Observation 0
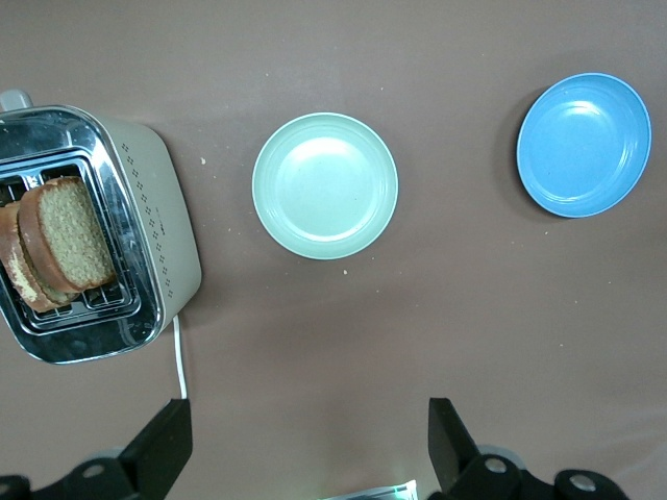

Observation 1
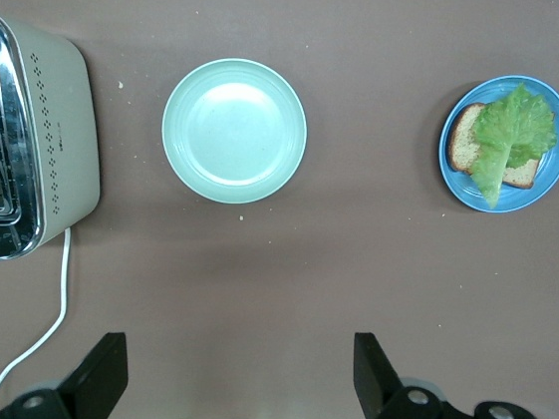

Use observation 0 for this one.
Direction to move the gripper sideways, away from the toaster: right.
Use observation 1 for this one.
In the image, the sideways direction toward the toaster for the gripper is left.
